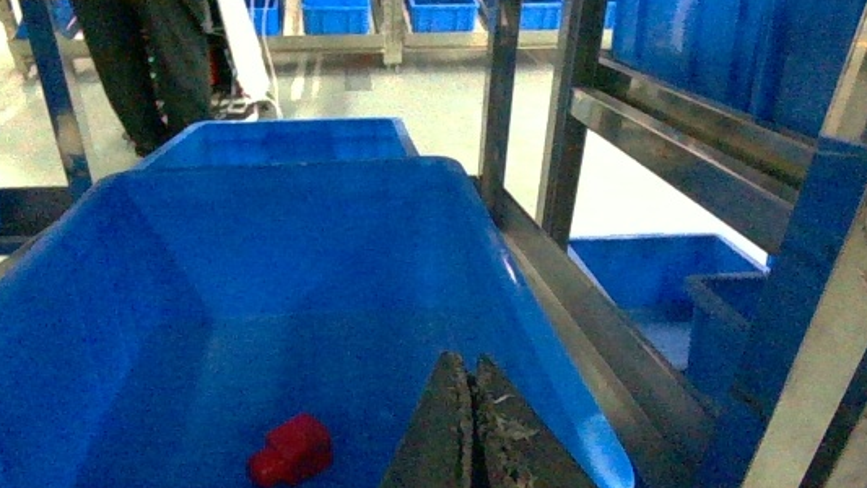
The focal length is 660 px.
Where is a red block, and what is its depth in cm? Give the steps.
Position in the image: (293, 449)
Edges: (249, 476), (328, 433)
Size in the image = sqrt((328 - 249)^2 + (476 - 433)^2) = 90 px
True size: about 6.3 cm
Distance = focal length * true size / size in the image = 660 * 6.3 / 90 = 46.2 cm
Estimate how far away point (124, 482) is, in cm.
47.8
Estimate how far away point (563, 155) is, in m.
1.03
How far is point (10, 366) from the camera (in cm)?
39.6
